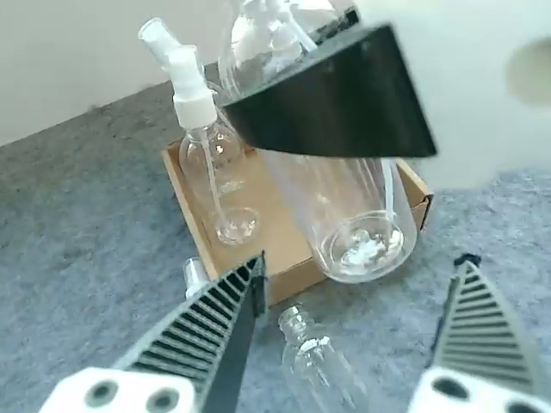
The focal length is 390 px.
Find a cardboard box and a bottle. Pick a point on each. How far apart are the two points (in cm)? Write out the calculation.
Cardboard box: pixel (294, 271), depth ≈ 24.3 cm
Bottle: pixel (324, 382), depth ≈ 23.3 cm
Gap in the image plane ≈ 6.7 cm
Depth gap = 24.3 - 23.3 = 1.0 cm
Distance = √(gap in the image plane² + depth gap²) = √(6.7² + 1.0²) = 6.8 cm
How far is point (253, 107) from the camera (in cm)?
9.1
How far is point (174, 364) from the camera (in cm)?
8.6
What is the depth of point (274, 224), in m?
0.307
